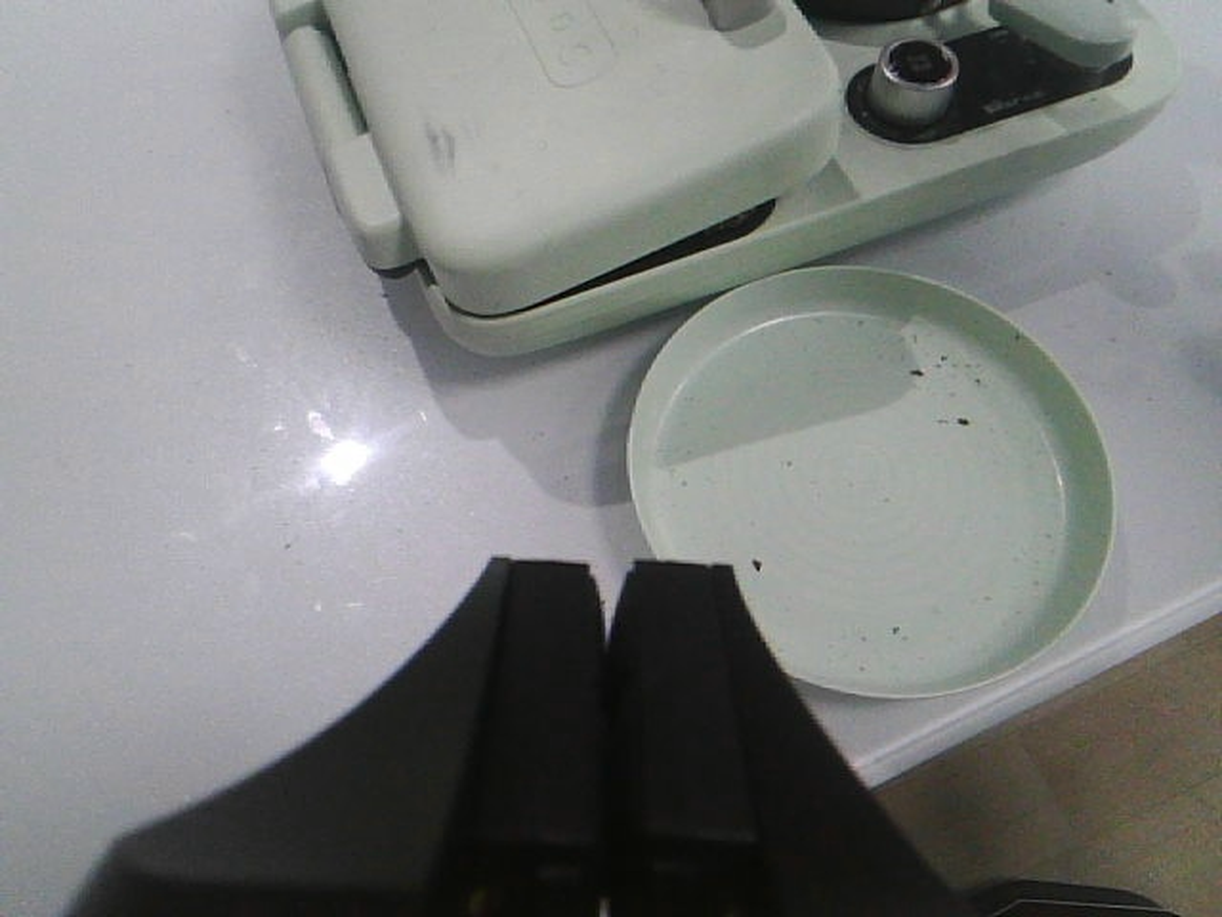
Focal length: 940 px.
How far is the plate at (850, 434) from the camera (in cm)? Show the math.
Physical size: about 18.5 cm
Edges: (695, 314), (1059, 637)
Size in pixels = sqrt((1059 - 695)^2 + (637 - 314)^2) = 487 px
Depth = focal length * physical size / size in pixels = 940 * 18.5 / 487 = 35.7 cm
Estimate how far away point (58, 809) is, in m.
0.331
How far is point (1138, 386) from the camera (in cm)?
41.0
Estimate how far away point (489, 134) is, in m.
0.341
